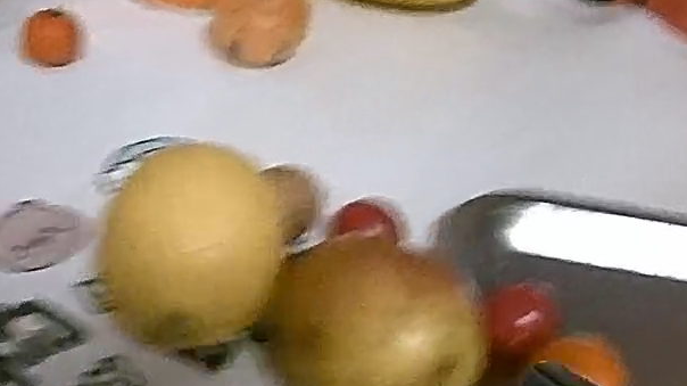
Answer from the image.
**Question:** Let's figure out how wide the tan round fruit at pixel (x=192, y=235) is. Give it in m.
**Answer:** The real-world width of the tan round fruit at pixel (x=192, y=235) is close to 0.051 m.

